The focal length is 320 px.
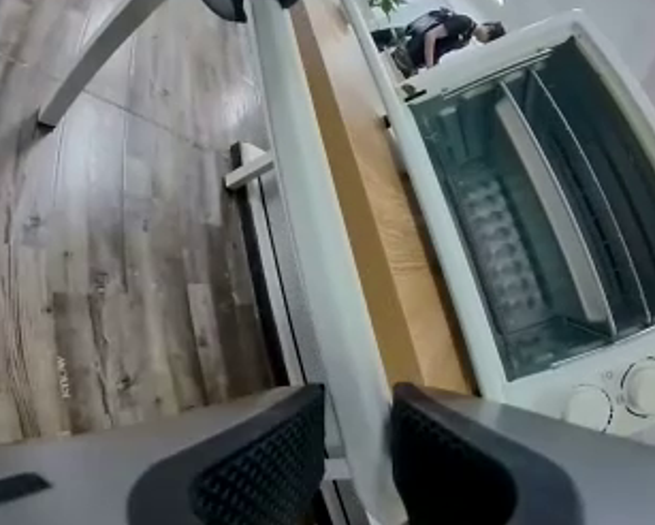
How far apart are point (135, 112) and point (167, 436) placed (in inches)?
47.11

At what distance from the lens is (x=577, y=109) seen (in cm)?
27.1

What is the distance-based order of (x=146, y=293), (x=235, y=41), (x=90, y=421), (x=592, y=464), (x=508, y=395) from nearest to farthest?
(x=592, y=464), (x=508, y=395), (x=90, y=421), (x=146, y=293), (x=235, y=41)

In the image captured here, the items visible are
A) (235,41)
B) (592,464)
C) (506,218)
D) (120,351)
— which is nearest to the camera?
(592,464)

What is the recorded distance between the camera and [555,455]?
0.170 feet

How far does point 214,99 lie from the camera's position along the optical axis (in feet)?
4.445

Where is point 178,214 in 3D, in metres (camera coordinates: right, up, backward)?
(-0.497, 0.152, -1.021)

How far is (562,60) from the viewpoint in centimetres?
26.8

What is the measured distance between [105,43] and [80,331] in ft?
2.058

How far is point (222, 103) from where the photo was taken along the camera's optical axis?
1406 millimetres

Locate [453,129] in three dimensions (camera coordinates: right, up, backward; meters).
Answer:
(0.172, 0.183, -0.400)

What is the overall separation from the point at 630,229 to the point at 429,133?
273mm

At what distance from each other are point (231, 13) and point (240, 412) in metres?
0.178

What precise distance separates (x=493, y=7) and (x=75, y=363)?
21.758ft

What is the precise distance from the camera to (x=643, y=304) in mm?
225

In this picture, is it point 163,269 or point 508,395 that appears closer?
point 508,395

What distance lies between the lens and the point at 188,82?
1218mm

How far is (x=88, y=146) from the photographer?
77.3cm

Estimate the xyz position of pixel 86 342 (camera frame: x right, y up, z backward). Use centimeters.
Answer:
(-55.8, -19.2, -66.0)

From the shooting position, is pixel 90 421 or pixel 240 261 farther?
pixel 240 261

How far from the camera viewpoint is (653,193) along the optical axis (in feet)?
0.721

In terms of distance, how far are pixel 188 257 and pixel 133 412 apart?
1.618 feet

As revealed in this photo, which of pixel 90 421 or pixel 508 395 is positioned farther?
pixel 90 421
